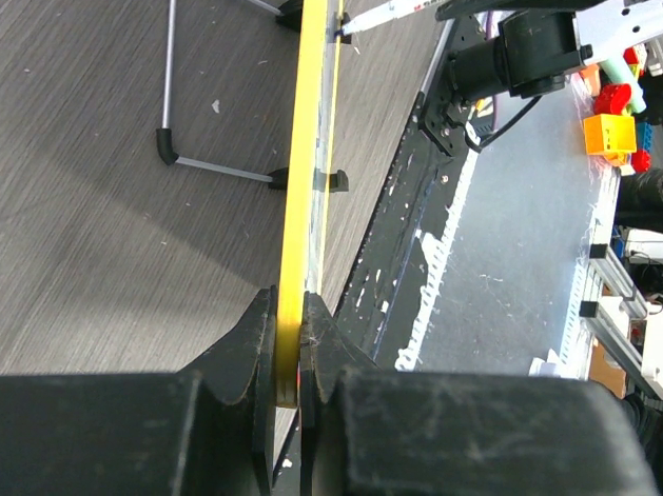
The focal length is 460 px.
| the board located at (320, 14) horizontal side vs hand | right |
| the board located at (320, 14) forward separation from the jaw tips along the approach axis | 0.041 m |
